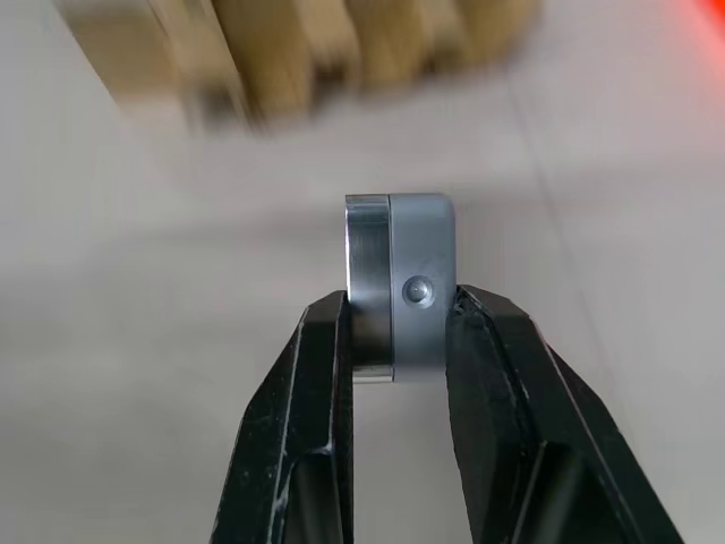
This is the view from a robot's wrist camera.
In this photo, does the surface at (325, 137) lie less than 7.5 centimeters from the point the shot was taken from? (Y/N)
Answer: N.
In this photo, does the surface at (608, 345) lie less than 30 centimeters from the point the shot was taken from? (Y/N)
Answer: Y.
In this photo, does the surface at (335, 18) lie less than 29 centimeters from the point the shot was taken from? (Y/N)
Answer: Y.
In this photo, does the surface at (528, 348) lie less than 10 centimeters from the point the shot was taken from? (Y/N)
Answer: Y.
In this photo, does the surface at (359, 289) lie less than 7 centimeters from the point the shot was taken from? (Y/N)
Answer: N.
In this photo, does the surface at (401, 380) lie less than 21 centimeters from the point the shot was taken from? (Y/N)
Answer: Y.
